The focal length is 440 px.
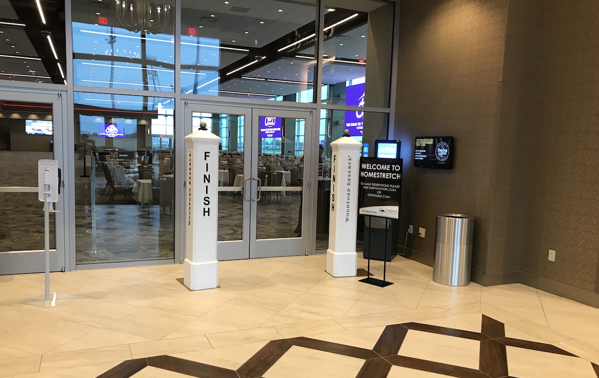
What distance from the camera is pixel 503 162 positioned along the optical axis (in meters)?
4.96

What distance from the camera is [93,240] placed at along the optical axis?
5348mm

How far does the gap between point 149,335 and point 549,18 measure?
17.1 ft

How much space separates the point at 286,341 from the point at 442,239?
251 centimetres

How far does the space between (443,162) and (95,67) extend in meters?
4.40

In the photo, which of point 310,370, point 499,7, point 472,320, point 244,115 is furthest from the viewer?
point 244,115

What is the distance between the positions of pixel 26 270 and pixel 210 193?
240 centimetres

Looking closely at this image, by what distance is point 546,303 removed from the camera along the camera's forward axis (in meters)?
4.53

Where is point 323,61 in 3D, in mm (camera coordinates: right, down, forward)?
(333, -1800, 6125)

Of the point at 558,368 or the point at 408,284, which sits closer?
the point at 558,368

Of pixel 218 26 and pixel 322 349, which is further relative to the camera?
pixel 218 26

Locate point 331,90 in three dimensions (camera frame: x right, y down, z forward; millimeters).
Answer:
(467, -1429, 6312)

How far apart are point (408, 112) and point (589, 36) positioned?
2.38 metres

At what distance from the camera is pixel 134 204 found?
18.1 feet

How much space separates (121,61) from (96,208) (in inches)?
71.1

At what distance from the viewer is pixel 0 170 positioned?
4871 millimetres

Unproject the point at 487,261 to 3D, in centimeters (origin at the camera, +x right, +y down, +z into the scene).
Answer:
(217, 83, 502)

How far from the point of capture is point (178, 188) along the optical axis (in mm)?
5531

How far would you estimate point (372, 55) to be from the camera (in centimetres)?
654

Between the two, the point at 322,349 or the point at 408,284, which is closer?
the point at 322,349

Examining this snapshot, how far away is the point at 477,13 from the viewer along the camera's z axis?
16.9ft

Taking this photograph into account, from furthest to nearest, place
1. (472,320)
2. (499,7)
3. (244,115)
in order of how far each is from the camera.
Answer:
(244,115) → (499,7) → (472,320)

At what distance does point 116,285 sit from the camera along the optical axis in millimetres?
4652
